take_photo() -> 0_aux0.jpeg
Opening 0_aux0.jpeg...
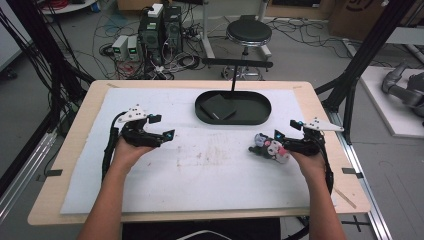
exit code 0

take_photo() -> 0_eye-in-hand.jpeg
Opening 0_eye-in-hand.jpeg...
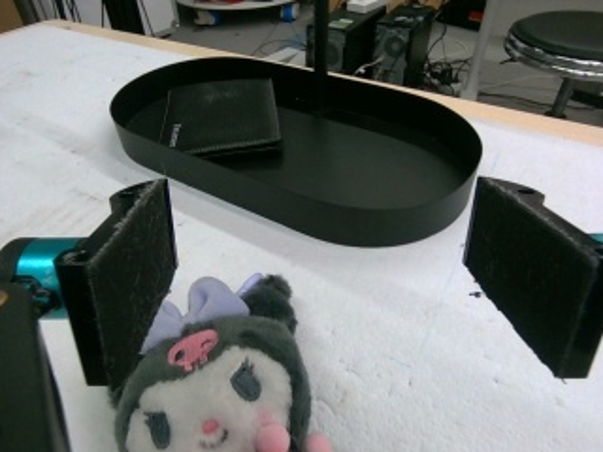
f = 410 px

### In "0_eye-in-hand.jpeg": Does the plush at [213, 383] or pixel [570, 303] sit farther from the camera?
The plush at [213, 383]

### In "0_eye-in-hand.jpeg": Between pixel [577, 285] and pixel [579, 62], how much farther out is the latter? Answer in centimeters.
Approximately 74.8 centimeters

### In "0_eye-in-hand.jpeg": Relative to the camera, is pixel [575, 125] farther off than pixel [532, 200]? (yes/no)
Yes

